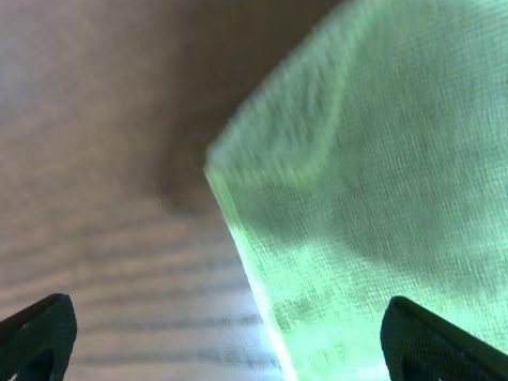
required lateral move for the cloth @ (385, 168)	Right
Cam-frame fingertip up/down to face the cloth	Up
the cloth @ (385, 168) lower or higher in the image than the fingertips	Higher
